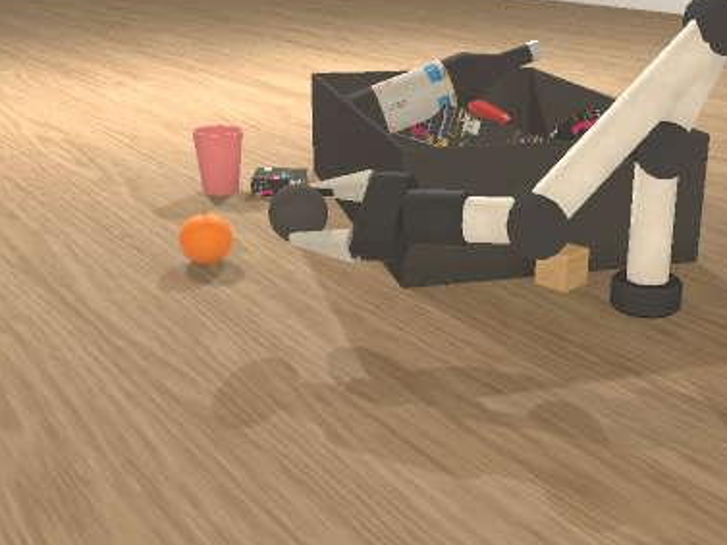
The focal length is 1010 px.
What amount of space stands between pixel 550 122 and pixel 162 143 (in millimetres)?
754

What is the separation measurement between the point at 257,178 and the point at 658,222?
718 mm

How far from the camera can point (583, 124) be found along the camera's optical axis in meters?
1.289

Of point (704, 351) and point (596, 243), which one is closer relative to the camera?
point (704, 351)

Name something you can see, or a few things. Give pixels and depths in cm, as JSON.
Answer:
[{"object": "cube", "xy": [564, 268], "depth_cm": 118.0}, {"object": "cup", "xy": [218, 156], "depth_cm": 158.6}, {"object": "ball", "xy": [297, 210], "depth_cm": 107.9}, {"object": "box", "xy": [276, 180], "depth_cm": 159.8}]

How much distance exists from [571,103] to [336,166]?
0.403m

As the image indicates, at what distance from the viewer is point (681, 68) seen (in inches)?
39.66

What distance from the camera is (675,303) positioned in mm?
1110

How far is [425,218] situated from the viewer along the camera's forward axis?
1029 millimetres

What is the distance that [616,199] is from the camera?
4.046 ft

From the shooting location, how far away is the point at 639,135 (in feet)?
3.316

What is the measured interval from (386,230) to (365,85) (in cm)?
74.9

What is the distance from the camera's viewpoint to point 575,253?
1185mm

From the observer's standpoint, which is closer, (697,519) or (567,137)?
(697,519)

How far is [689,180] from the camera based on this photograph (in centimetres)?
124.8

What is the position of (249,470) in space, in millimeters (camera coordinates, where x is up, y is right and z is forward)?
(-159, -91, 821)

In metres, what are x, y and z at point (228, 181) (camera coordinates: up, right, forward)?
(0.143, -0.212, 1.609)

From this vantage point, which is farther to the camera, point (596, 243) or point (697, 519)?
point (596, 243)
